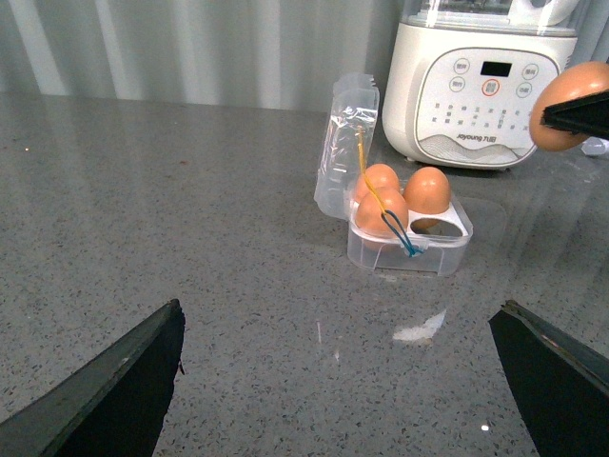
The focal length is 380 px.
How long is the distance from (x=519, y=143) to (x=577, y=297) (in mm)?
222

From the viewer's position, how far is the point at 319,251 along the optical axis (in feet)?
1.091

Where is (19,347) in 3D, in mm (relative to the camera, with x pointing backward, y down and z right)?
(-233, 70, -177)

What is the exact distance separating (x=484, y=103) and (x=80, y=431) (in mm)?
478

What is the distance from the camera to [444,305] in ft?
0.927

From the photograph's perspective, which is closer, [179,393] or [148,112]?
[179,393]

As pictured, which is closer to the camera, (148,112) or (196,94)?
(148,112)

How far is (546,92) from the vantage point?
237 millimetres

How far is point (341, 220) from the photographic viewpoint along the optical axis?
14.88 inches

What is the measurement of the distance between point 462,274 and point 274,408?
0.195 meters

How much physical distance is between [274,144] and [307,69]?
22.2 centimetres

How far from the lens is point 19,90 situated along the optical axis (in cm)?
75.9

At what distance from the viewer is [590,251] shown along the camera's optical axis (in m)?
0.356

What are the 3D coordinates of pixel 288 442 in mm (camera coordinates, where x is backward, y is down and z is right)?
(-191, 105, -8)

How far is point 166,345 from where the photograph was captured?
88mm

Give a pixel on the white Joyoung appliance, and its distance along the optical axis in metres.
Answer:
(480, 106), 0.433 metres

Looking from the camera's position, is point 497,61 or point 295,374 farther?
point 497,61

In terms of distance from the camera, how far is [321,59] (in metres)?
0.687
